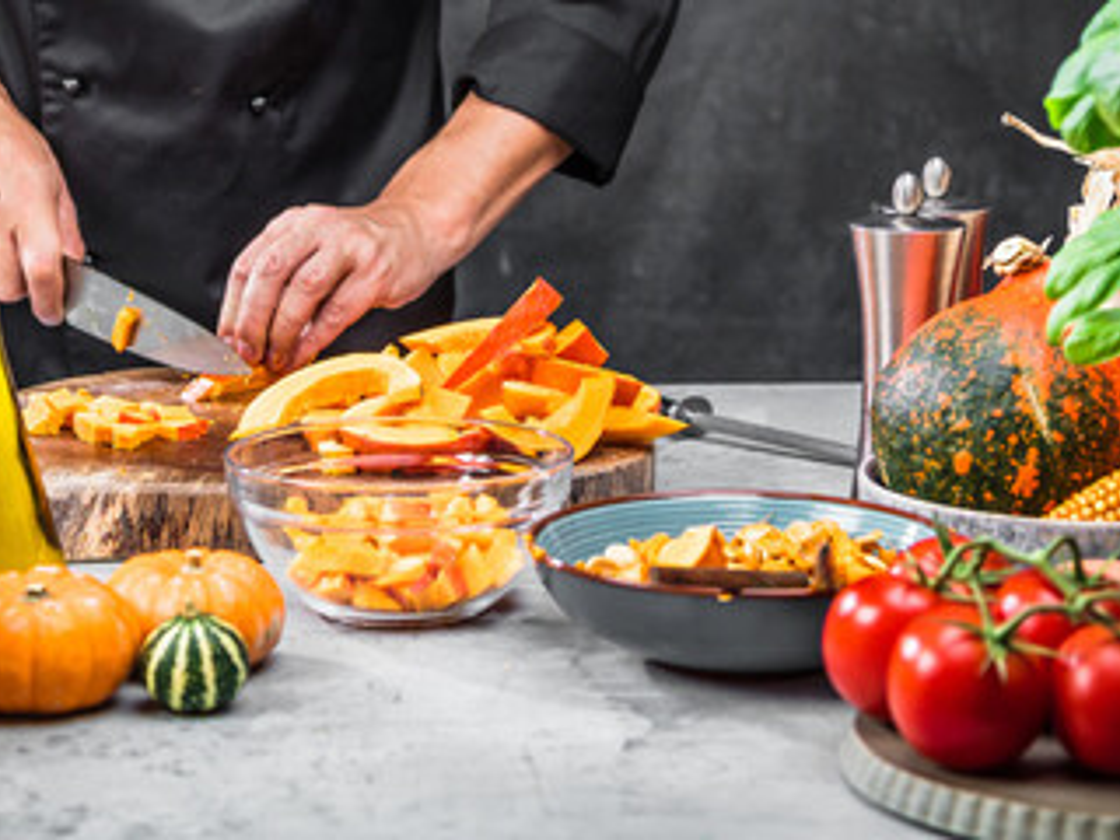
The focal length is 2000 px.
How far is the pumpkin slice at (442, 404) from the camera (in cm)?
178.7
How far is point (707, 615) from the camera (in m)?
1.19
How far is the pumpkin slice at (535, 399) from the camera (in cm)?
181.7
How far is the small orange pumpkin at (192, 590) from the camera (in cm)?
124.2
